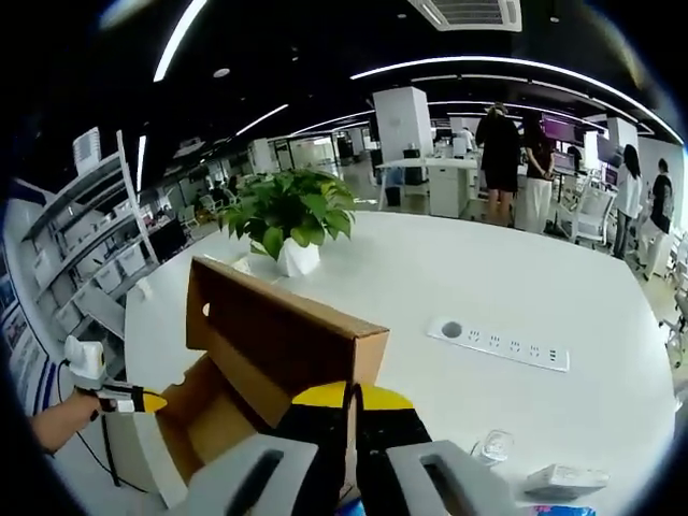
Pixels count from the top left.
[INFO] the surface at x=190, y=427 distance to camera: 10.3in
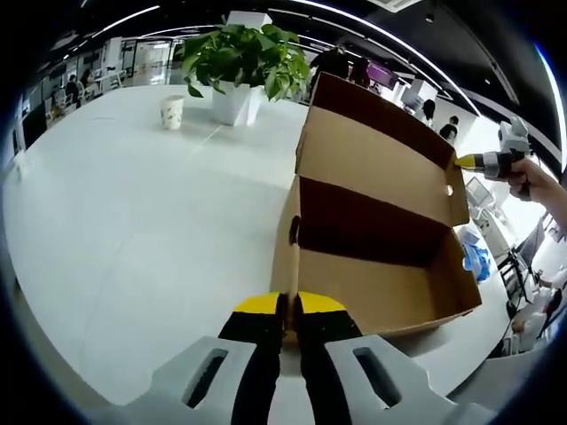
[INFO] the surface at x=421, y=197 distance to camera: 8.9in
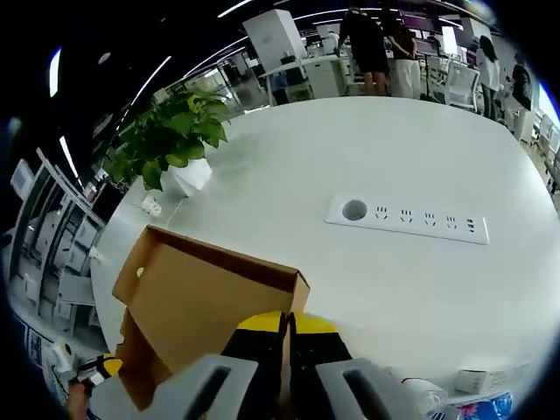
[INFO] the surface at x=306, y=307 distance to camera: 9.0in
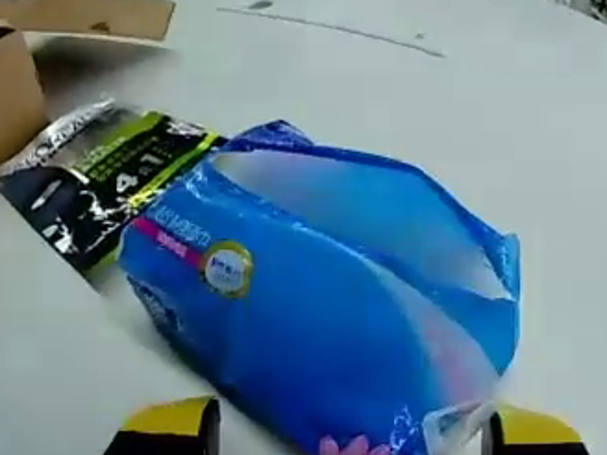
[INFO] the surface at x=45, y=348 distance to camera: 5.8in
